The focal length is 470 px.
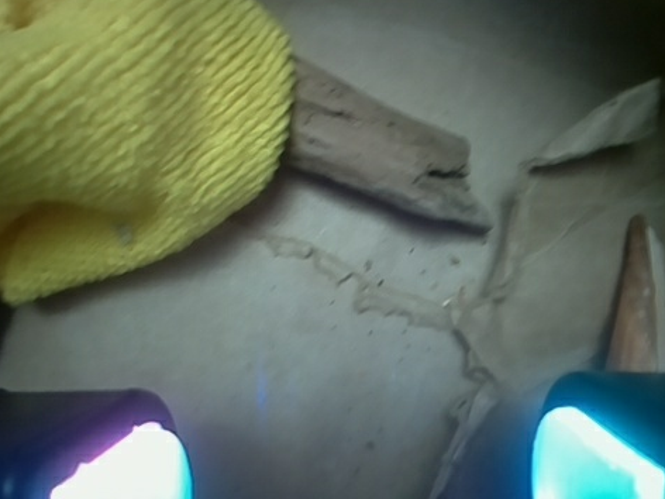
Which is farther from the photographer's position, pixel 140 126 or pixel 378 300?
pixel 378 300

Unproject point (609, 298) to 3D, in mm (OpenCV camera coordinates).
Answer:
(60, 11, 99)

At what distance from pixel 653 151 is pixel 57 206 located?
4.85 inches

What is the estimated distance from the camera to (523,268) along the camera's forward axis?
98mm

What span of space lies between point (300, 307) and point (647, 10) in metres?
0.106

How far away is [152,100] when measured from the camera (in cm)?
7.1

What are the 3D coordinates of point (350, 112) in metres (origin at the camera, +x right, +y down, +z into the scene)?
(0.004, -0.028, 0.094)

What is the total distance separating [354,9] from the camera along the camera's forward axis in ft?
0.363

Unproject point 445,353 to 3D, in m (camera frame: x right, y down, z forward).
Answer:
(0.025, 0.023, 0.103)

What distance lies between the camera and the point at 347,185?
9.7 cm

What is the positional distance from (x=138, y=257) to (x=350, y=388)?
5.3 centimetres

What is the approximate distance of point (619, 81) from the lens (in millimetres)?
105

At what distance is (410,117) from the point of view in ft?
0.329

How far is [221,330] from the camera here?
4.10 inches

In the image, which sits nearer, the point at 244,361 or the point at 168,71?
the point at 168,71

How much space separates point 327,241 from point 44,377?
0.234 ft

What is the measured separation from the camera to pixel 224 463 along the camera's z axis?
10.1cm

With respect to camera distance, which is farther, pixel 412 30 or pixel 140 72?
pixel 412 30

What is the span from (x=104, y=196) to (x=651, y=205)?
0.361 ft

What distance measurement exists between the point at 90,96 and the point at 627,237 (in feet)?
0.348

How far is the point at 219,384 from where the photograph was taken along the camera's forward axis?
0.103 m
